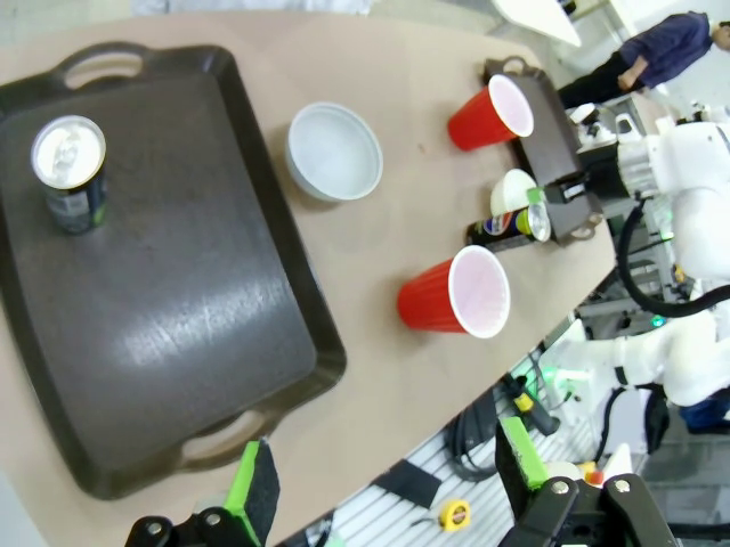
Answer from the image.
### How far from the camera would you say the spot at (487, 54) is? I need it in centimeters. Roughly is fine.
73 cm

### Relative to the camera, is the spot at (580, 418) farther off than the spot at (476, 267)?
Yes

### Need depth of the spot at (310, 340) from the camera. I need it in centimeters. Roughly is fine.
45 cm

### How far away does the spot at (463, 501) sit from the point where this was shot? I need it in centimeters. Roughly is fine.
69 cm

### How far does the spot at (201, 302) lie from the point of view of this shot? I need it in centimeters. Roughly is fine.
38 cm

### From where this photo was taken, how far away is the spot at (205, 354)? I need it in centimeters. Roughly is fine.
38 cm

